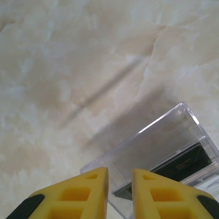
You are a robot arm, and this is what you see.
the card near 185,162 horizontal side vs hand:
right
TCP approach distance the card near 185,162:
5cm
